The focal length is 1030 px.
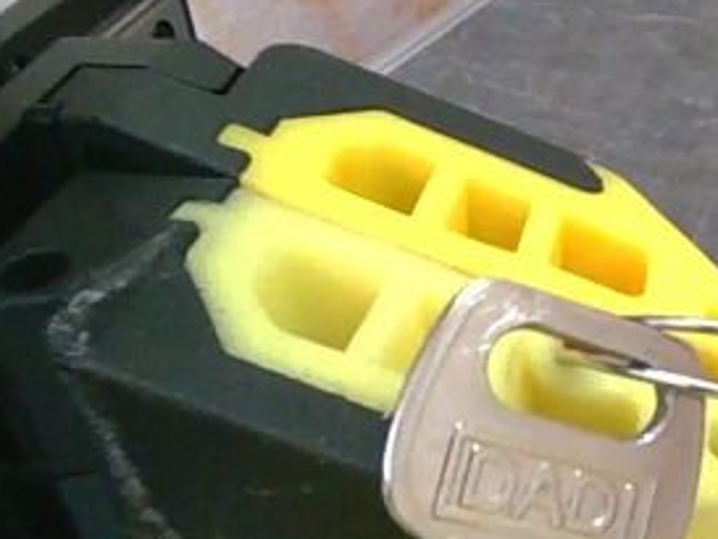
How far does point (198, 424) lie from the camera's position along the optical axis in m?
0.079

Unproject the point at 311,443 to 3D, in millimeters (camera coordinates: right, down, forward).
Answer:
(-3, 13, 78)

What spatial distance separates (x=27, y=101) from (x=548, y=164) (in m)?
0.053

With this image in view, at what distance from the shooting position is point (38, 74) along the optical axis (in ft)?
0.360

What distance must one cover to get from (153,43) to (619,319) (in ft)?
0.202

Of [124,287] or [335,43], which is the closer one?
[124,287]

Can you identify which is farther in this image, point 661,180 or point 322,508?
point 661,180

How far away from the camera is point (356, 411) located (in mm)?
80

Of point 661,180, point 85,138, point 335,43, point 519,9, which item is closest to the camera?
point 85,138

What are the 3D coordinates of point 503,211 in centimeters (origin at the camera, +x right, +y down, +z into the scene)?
(1.5, -0.6, 10.7)

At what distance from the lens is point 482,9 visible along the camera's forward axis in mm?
659

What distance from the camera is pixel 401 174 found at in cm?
10.9

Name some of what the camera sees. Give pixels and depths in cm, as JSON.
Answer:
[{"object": "silver key", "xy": [545, 458], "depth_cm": 7.7}]

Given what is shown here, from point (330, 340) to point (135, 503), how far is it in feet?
0.071

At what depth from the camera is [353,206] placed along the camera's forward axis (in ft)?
0.327

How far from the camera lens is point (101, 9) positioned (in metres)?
0.140

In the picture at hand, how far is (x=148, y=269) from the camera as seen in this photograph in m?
0.088

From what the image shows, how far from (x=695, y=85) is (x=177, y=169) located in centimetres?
50.9
